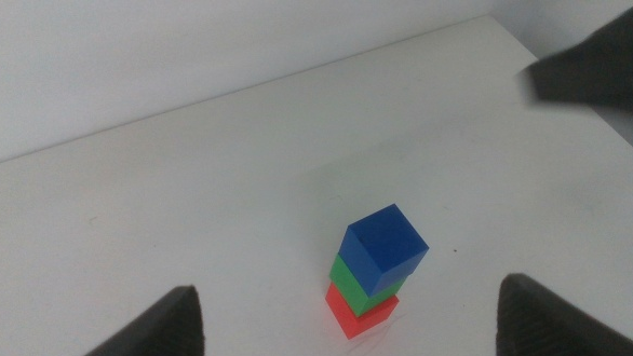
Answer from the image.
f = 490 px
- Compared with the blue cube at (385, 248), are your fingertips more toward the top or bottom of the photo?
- Bottom.
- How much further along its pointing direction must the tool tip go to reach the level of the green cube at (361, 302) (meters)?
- About 0.27 meters.
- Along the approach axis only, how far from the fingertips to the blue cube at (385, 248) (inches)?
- About 10 inches.
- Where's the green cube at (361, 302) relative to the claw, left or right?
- Right.
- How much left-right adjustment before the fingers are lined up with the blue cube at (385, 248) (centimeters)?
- Right by 3 centimeters.
